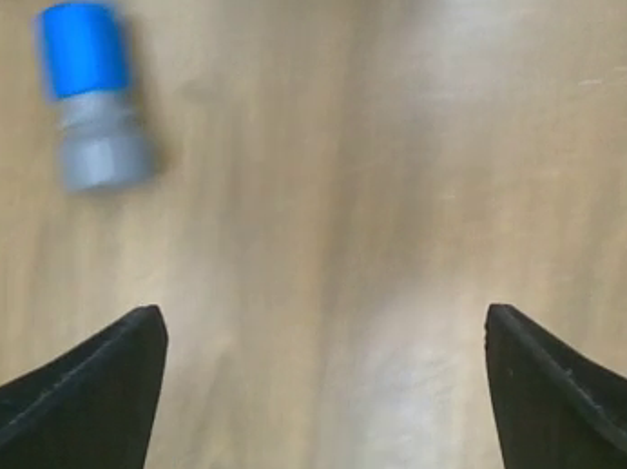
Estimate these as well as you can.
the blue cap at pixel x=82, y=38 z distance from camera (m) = 0.24
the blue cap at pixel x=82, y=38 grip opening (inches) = 1
